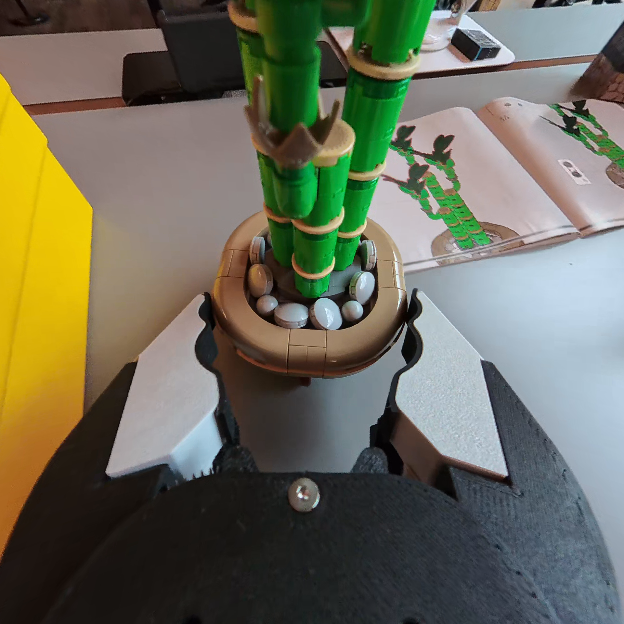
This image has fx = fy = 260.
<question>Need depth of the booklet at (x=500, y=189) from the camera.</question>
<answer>23 cm</answer>
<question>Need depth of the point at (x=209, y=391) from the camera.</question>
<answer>8 cm</answer>
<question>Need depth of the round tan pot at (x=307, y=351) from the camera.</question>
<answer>11 cm</answer>
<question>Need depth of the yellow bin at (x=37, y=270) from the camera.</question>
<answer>13 cm</answer>
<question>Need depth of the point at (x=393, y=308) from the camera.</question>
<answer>12 cm</answer>
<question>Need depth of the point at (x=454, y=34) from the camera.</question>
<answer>35 cm</answer>
